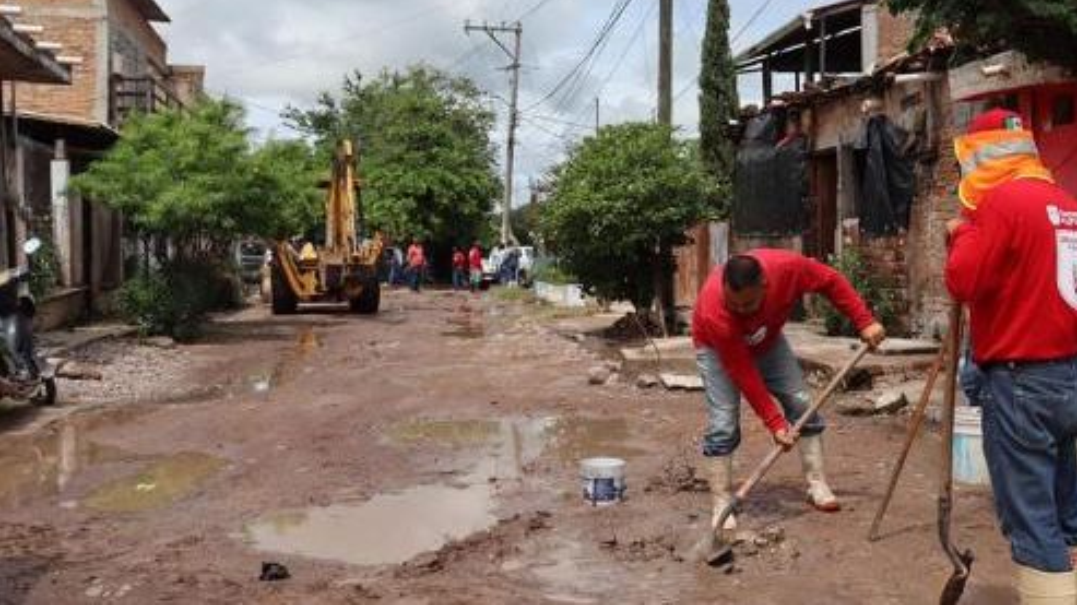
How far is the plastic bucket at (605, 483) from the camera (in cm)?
678.5
